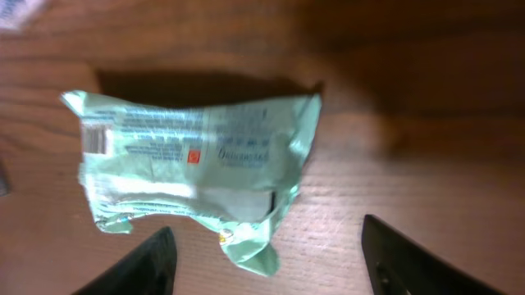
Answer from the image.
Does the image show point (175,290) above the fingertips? No
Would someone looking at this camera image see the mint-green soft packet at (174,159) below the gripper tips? No
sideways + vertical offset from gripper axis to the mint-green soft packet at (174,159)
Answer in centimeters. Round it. Left 3 cm, up 2 cm
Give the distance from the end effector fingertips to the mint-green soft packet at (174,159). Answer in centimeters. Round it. About 5 cm
